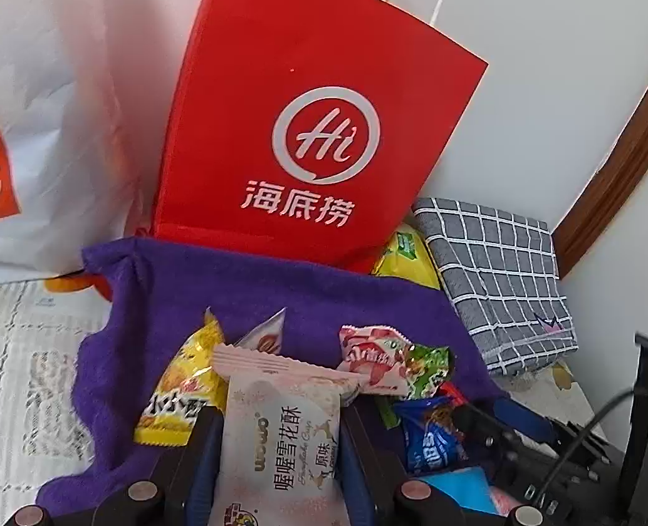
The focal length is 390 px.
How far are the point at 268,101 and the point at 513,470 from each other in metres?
0.274

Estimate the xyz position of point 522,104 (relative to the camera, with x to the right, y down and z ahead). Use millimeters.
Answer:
(273, -223, 446)

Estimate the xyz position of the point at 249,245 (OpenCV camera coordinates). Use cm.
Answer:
(-6.5, -1.6, 33.4)

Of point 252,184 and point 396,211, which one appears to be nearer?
point 252,184

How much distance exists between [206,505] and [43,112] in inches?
8.78

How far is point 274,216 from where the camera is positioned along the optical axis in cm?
32.5

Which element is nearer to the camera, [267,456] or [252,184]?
[267,456]

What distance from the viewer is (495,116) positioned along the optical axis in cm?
45.0

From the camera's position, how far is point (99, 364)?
0.632 feet

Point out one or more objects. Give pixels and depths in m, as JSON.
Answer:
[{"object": "pale pink packet", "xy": [280, 449], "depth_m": 0.092}, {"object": "yellow packet", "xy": [177, 392], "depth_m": 0.202}, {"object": "strawberry packet", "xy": [371, 361], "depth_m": 0.295}, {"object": "red bag", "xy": [315, 104], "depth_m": 0.266}, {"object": "grey checked cloth", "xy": [497, 286], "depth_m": 0.482}, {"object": "blue packet", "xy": [428, 436], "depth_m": 0.262}]

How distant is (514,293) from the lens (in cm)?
50.2

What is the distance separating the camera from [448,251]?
0.438 m

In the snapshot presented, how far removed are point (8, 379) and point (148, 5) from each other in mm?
315

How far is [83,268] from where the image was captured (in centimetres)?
27.6

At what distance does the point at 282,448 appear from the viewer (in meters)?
0.092

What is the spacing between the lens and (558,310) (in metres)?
0.563

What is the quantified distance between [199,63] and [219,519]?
0.249 meters

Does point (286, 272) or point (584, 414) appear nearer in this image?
point (286, 272)
